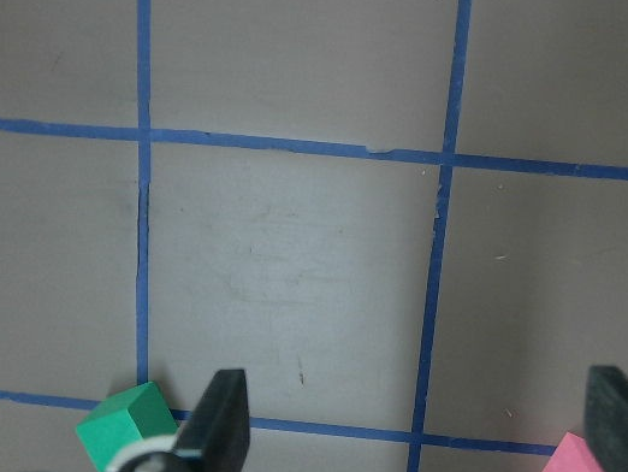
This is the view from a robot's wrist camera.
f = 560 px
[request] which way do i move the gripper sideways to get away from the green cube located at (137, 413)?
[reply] Right
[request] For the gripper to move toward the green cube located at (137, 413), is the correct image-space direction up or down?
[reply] Down
